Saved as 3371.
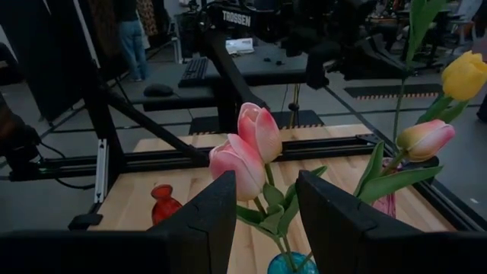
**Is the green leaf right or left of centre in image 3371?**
right

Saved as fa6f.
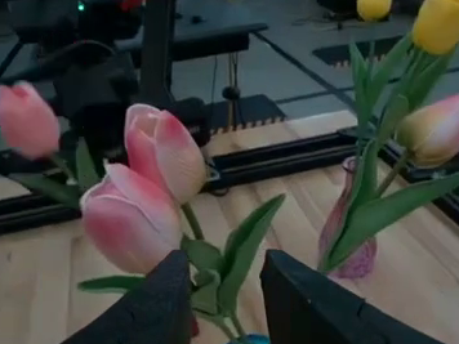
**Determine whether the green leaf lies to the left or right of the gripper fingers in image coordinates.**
left

